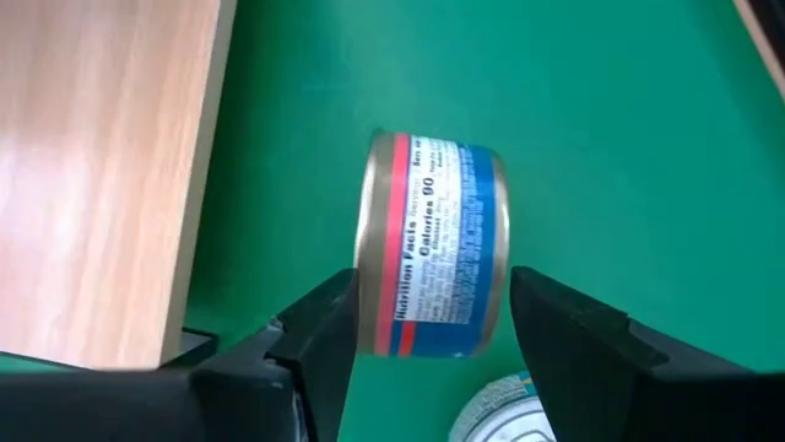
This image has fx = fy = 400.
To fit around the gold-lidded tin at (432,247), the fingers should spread 0.045 m.
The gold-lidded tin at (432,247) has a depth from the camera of 0.118 m.
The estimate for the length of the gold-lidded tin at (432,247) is 0.070 m.
